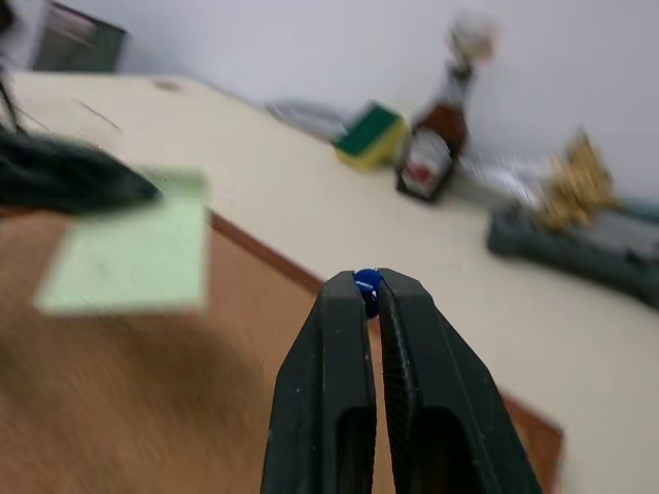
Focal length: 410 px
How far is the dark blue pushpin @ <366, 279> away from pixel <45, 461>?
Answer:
16.2 cm.
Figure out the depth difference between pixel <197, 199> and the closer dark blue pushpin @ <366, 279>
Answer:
9.1 cm.
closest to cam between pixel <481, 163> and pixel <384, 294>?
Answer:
Pixel <384, 294>.
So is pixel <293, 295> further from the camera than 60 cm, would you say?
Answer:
No.
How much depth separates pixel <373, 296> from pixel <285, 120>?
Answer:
63.8 cm.
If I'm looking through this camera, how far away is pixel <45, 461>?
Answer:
16.4 cm.
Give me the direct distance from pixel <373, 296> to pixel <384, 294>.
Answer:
1.0 cm.
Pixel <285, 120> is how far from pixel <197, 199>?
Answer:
58.4 cm.
